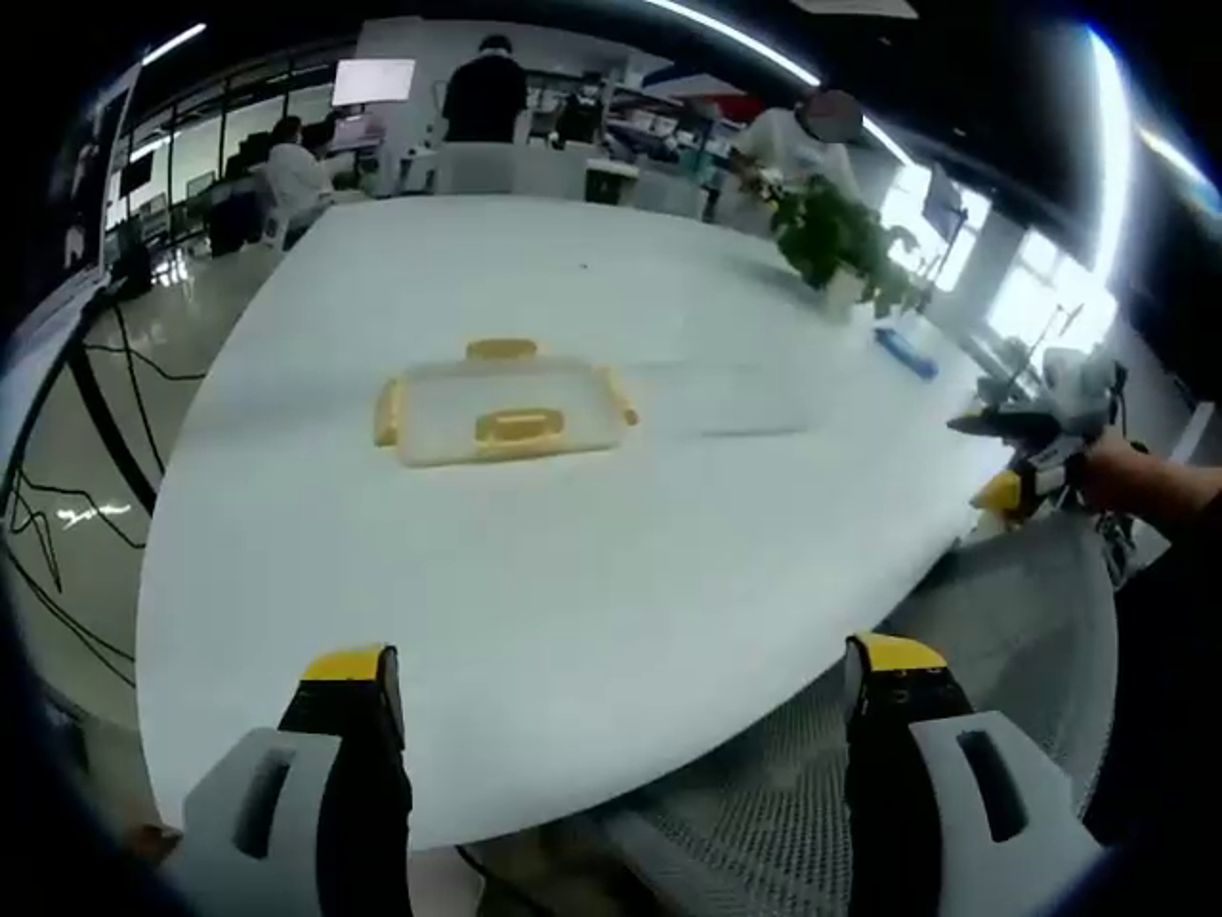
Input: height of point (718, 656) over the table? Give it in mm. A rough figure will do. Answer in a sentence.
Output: Its height is 0 mm.
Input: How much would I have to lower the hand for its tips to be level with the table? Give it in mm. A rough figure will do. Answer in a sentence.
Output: The tips are 89 mm up.
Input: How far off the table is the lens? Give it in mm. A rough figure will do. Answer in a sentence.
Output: It's 210 mm up.
